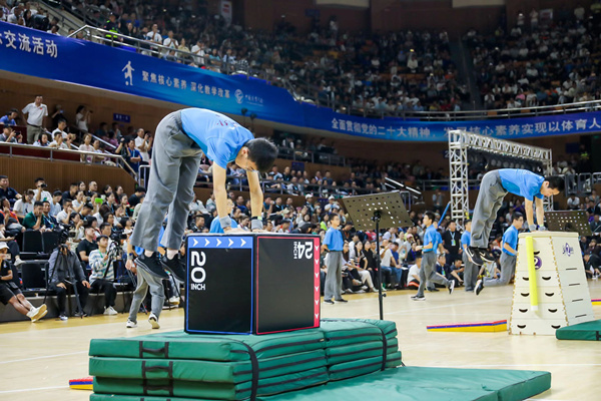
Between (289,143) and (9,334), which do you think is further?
(289,143)

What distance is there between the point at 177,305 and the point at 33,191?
3.67 m

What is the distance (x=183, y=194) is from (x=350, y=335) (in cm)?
172

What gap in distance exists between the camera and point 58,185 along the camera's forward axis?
53.2ft

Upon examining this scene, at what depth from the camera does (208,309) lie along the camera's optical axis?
4.65 meters

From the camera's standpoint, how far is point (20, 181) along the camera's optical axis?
15469 mm

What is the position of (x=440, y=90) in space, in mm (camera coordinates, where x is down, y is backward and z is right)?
(-5128, -31734, 6533)

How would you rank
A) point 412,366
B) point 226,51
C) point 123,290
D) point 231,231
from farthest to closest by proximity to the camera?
point 226,51, point 123,290, point 412,366, point 231,231

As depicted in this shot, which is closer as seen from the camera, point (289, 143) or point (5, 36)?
point (5, 36)

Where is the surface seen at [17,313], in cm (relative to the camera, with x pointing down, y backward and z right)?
(189, -1141, -476)

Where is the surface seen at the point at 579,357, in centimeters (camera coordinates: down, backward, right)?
(149, -645, 265)

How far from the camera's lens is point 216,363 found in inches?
155

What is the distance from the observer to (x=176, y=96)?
67.2 ft

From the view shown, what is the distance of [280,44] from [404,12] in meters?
8.94

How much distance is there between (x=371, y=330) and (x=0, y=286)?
7498mm

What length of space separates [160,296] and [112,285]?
2908mm

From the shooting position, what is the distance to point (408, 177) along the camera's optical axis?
101 ft

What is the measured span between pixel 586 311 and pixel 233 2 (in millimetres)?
25002

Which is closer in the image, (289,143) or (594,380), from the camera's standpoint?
(594,380)

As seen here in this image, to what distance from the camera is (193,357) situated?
4.06 meters

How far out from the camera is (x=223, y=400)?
12.9 ft

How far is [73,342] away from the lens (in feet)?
27.6

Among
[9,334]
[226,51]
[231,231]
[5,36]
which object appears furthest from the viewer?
[226,51]
